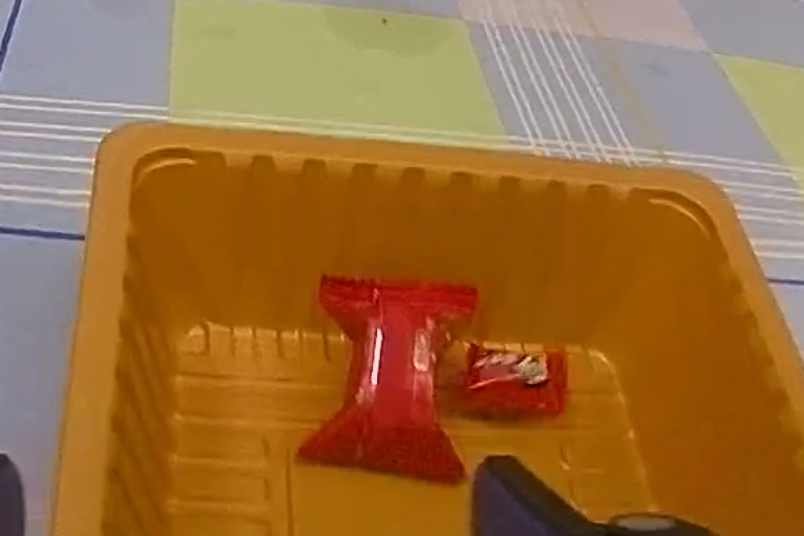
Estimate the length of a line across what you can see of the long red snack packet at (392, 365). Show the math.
True size ≈ 6.2 cm
Endpoints: (380, 473), (403, 282)
Apparent size = √((403 - 380)² + (473 - 282)²) = 192 px
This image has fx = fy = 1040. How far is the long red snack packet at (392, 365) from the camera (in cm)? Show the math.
Distance = focal length × true size / apparent size = 1040 × 6.2 / 192 = 33.6 cm
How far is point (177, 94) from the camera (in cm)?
44.6
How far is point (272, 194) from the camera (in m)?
0.328
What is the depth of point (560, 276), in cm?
34.8
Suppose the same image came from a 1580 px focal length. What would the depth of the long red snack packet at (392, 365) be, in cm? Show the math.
Distance = focal length × true size / apparent size = 1580 × 6.2 / 192 = 51.0 cm
